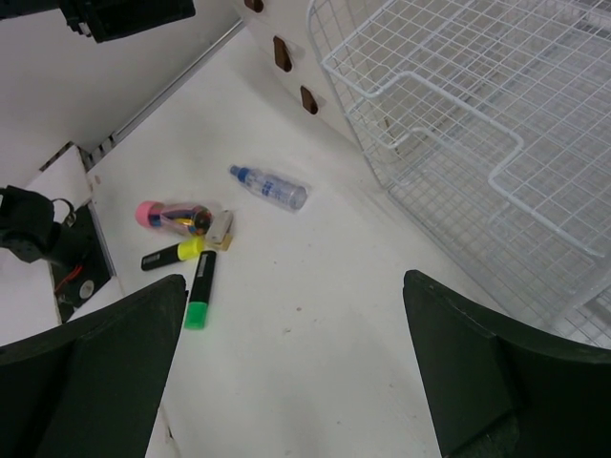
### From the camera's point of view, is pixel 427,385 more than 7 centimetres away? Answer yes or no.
Yes

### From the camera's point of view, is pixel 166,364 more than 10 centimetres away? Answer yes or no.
Yes

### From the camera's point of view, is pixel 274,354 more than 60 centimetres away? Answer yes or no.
No

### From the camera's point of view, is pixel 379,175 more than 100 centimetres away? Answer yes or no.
No

